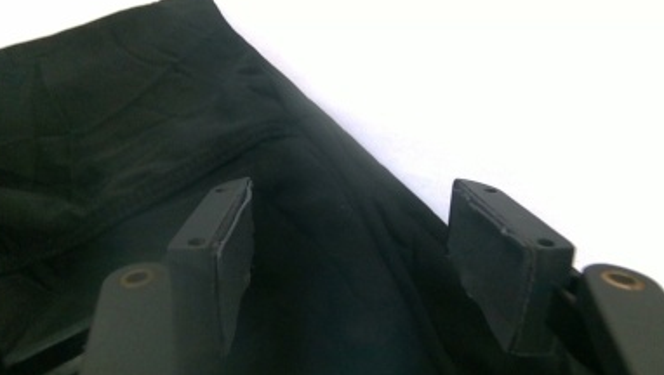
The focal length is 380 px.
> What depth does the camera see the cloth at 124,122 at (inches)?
7.5 inches.
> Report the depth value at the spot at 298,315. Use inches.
5.0 inches.
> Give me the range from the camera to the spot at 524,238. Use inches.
2.9 inches.
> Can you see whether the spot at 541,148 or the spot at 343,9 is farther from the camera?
The spot at 343,9.
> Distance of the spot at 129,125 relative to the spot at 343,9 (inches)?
5.8 inches.
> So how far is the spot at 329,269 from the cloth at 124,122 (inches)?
5.3 inches.
